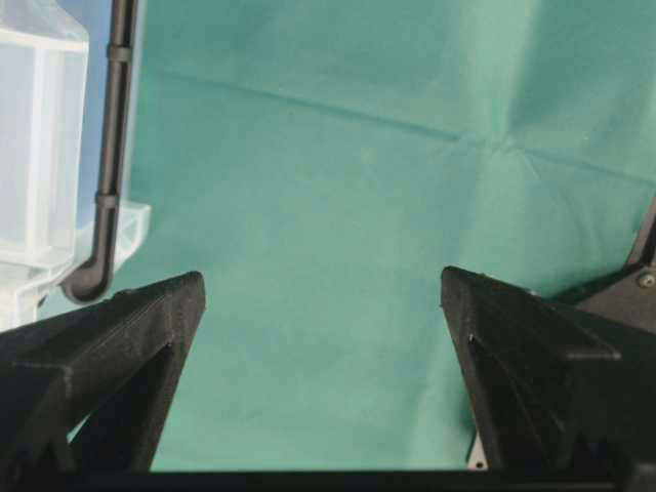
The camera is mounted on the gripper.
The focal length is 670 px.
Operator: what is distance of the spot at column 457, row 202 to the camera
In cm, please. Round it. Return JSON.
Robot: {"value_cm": 37}
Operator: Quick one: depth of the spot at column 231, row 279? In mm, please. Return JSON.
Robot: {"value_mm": 397}
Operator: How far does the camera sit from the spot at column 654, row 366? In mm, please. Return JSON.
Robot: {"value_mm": 91}
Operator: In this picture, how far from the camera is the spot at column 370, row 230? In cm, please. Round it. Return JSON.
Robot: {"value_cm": 38}
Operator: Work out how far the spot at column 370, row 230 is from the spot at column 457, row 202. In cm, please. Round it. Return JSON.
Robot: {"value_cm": 5}
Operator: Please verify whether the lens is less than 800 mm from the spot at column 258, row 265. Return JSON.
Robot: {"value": true}
